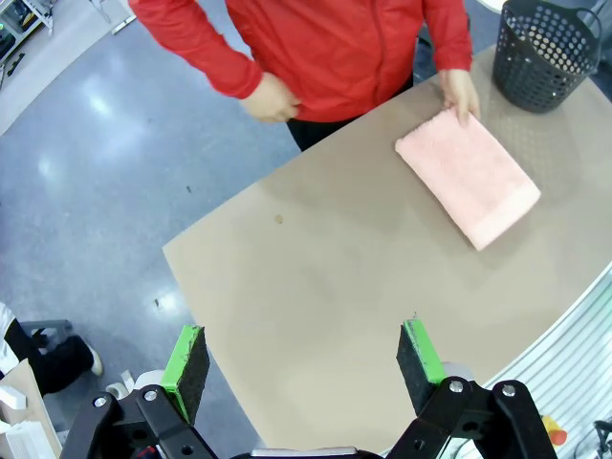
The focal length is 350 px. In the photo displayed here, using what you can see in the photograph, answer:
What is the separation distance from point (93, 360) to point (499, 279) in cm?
195.3

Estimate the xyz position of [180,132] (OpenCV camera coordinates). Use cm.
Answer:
(-74.8, -61.3, 192.5)

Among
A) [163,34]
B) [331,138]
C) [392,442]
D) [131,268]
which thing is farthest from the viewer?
[131,268]

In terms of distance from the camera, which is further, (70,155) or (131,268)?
(70,155)

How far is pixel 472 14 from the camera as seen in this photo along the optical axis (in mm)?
1787

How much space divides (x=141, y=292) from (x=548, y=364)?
5.968ft

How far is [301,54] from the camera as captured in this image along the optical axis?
578 millimetres

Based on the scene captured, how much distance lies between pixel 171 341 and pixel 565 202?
173.0 cm

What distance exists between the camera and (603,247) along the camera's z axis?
1.850 ft

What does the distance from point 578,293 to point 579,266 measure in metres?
0.057

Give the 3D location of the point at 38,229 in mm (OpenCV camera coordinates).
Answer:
(-1923, -35, 1981)

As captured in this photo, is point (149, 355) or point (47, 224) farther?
point (47, 224)

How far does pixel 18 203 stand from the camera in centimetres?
210.3

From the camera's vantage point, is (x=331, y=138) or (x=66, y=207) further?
(x=66, y=207)

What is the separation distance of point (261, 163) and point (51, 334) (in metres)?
1.682

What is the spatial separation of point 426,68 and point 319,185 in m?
1.388

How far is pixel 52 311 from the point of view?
5.908 feet

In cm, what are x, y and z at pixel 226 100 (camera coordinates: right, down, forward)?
(-47.1, -79.7, 192.6)

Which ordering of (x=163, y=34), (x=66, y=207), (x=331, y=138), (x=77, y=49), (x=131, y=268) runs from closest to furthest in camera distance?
(x=163, y=34), (x=331, y=138), (x=131, y=268), (x=66, y=207), (x=77, y=49)

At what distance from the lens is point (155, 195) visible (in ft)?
6.033

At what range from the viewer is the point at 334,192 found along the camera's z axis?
70.3cm

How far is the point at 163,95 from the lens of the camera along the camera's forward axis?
2.051 meters

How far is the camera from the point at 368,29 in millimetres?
534
